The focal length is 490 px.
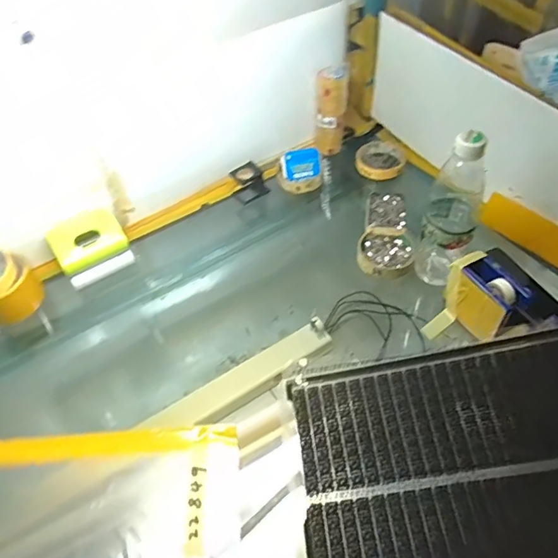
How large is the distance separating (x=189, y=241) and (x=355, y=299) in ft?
1.070

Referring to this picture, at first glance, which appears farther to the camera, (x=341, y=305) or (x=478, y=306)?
(x=341, y=305)

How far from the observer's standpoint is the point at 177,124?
871mm

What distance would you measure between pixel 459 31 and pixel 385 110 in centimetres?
21.6

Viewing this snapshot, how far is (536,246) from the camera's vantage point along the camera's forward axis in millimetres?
736

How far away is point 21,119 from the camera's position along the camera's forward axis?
78.2 cm

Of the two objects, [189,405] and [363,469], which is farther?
[189,405]

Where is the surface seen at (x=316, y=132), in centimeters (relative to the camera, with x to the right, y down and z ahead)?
(6.9, -26.8, 88.8)

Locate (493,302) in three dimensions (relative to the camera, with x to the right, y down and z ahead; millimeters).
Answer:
(257, 28, 581)

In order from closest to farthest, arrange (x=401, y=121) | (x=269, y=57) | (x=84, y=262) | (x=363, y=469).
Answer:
1. (x=363, y=469)
2. (x=84, y=262)
3. (x=269, y=57)
4. (x=401, y=121)

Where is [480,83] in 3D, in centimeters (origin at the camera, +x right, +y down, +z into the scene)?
(29.1, -28.2, 70.1)

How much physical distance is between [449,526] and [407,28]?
0.716 metres

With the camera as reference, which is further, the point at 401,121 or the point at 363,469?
the point at 401,121

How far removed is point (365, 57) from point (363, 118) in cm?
12.8

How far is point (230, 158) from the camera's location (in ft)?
2.999

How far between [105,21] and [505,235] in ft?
2.331

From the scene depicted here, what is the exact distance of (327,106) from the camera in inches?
33.78

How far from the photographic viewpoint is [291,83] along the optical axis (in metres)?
0.840

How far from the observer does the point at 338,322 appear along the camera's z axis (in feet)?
2.822

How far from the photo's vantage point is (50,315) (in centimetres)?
79.3

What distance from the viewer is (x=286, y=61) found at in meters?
0.820

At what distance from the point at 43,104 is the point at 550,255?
0.829m

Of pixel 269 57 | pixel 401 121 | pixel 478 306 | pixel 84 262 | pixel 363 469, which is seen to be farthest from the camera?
pixel 401 121
